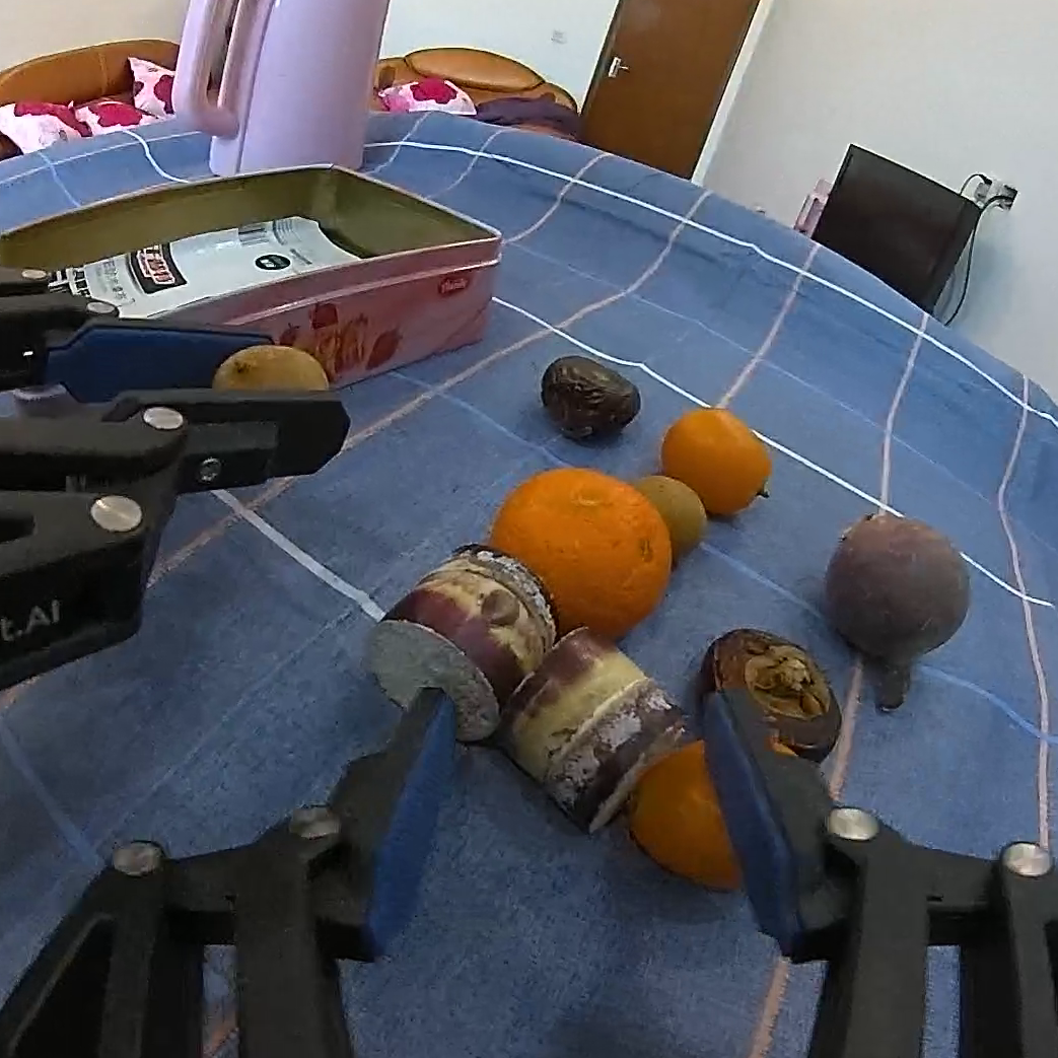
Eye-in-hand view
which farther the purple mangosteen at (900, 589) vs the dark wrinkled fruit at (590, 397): dark wrinkled fruit
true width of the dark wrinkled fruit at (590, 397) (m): 0.04
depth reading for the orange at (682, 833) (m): 0.11
